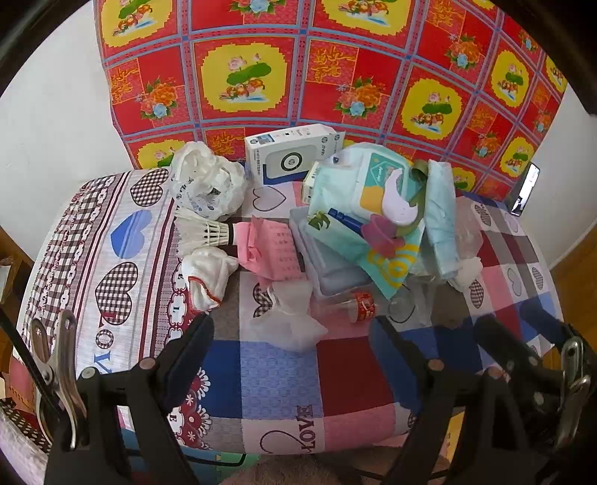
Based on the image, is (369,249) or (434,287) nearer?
(369,249)

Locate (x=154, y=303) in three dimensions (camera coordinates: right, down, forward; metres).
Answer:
(-0.153, 0.055, 0.224)

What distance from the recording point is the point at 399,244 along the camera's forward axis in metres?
0.200

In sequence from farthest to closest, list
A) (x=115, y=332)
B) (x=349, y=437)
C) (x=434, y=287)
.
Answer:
1. (x=434, y=287)
2. (x=115, y=332)
3. (x=349, y=437)

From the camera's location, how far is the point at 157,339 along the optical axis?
203mm

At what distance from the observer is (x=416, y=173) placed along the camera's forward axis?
0.226 metres

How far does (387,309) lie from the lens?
24.1cm

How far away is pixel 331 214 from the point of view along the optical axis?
22.4 centimetres

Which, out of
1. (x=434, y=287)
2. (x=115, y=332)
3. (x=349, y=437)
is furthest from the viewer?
(x=434, y=287)

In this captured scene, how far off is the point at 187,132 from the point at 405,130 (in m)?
0.355

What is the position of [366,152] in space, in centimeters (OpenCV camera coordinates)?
(9.3, -12.4, 24.4)

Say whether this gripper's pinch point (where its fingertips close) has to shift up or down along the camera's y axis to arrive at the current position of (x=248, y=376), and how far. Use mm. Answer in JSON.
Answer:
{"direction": "down", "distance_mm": 81}

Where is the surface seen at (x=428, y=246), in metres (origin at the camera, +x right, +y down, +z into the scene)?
(0.140, -0.009, 0.199)

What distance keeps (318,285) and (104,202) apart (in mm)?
380

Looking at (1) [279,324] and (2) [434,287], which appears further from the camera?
(2) [434,287]

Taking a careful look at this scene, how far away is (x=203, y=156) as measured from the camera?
24.2 centimetres

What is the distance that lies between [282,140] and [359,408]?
0.324 m

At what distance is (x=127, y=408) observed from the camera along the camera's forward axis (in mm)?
153

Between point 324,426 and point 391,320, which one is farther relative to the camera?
point 391,320

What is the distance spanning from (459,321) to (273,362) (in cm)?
24.2

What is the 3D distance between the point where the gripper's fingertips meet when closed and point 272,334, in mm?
82

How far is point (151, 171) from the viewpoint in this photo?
1.094 feet

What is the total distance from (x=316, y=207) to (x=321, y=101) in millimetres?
176

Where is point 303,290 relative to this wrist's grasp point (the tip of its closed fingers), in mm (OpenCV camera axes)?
(14, 1, 98)

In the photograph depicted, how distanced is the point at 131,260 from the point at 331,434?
1.003ft

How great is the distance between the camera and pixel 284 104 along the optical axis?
276mm

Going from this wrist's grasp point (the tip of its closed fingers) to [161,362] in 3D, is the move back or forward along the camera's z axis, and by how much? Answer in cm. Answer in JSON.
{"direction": "back", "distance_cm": 5.9}
